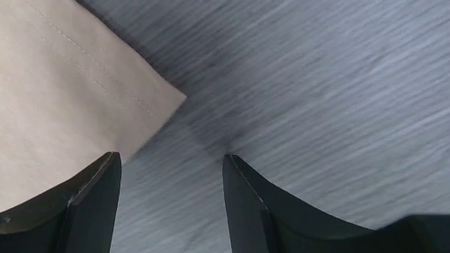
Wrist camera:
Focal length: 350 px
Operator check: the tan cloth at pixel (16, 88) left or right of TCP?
To center on the tan cloth at pixel (16, 88), the arm must translate left.

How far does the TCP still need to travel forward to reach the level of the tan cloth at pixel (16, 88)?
For the fingertips to be even with the tan cloth at pixel (16, 88), the arm must advance 30 millimetres.

